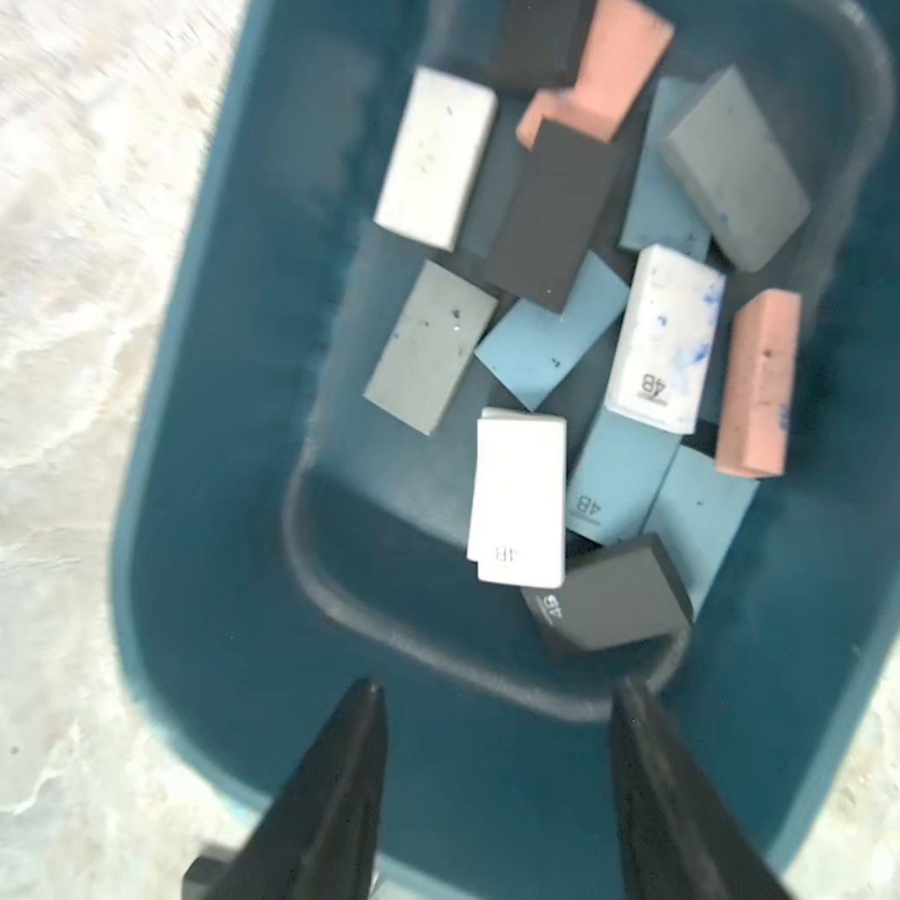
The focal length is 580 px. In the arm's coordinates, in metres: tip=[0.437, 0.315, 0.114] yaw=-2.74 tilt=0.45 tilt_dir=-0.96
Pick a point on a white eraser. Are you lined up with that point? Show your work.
White eraser: at (516, 500)
Where the gripper would land: (530, 565)
Error right in the picture: about -0.003 m
Error up in the picture: about 0.018 m
Picture right, in the arm's axes = (cos(yaw), sin(yaw)) = (cos(-2.74), sin(-2.74)) = (-0.920, -0.391)
Picture up, in the arm's axes = (-sin(yaw), cos(yaw)) = (0.391, -0.920)
Move = error right * picture right + error up * picture up = -0.003 * (-0.920, -0.391) + 0.018 * (0.391, -0.920) = (0.010, -0.015) m
New position = tip + move = (0.437, 0.315) + (0.010, -0.015) = (0.447, 0.300) m
Length of the move = sqrt(0.010^2 + (-0.015)^2) = 0.018 m
Lined up (within 0.02 m)? 0.018 < 0.02, so yes
